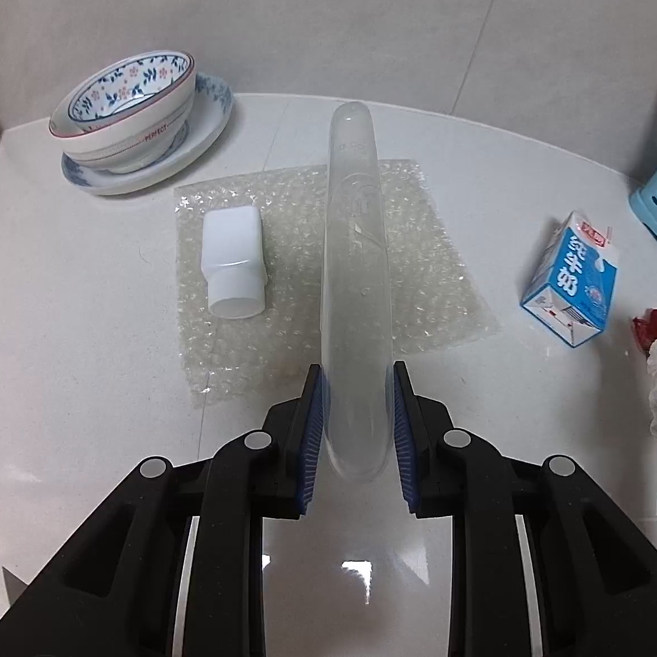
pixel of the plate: (210, 123)
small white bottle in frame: true
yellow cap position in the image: yellow cap not found
